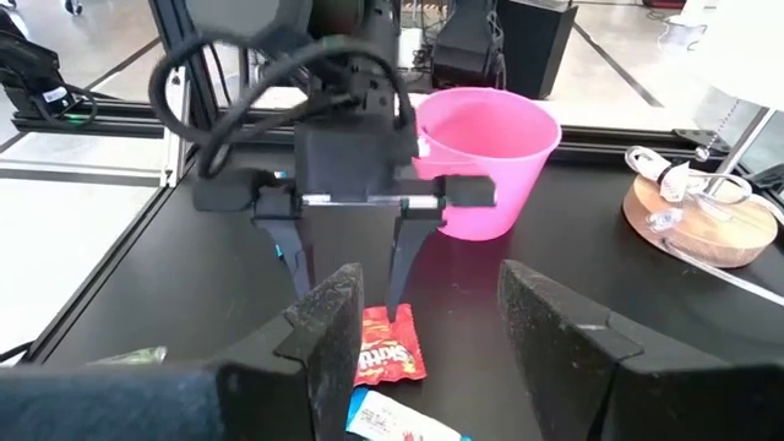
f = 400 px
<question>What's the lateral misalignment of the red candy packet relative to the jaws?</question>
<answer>0.4 inches left</answer>
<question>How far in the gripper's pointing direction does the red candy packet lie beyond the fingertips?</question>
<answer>approx. 6.4 inches</answer>
